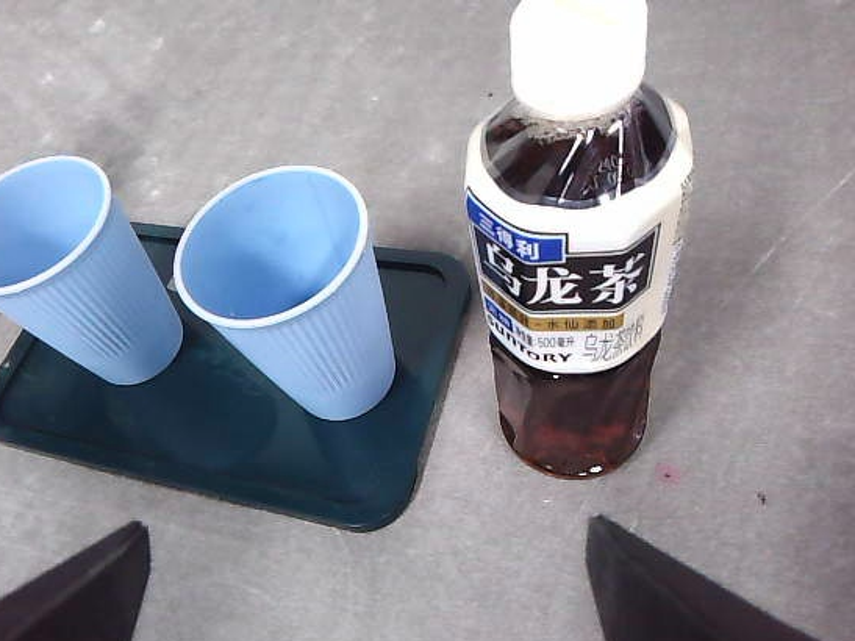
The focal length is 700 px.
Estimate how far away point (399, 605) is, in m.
0.309
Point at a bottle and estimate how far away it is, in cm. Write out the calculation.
Position in the image: (579, 171)
Opposite edges: (472, 239), (680, 239)
Apparent size = 680 − 472 = 208 px
True size ≈ 5.6 cm
Distance = focal length × true size ÷ apparent size = 700 × 5.6 ÷ 208 = 18.8 cm
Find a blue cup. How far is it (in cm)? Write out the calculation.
Position in the image: (44, 246)
Opposite edges: (34, 334), (118, 205)
Apparent size = √((118 − 34)² + (334 − 205)²) = 154 px
True size ≈ 7.4 cm
Distance = focal length × true size ÷ apparent size = 700 × 7.4 ÷ 154 = 33.6 cm
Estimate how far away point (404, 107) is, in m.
0.464
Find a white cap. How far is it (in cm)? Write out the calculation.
Position in the image: (579, 50)
Opposite edges: (511, 60), (644, 60)
Apparent size = 644 − 511 = 133 px
True size ≈ 3.0 cm
Distance = focal length × true size ÷ apparent size = 700 × 3.0 ÷ 133 = 15.8 cm
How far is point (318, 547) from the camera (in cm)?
33.0
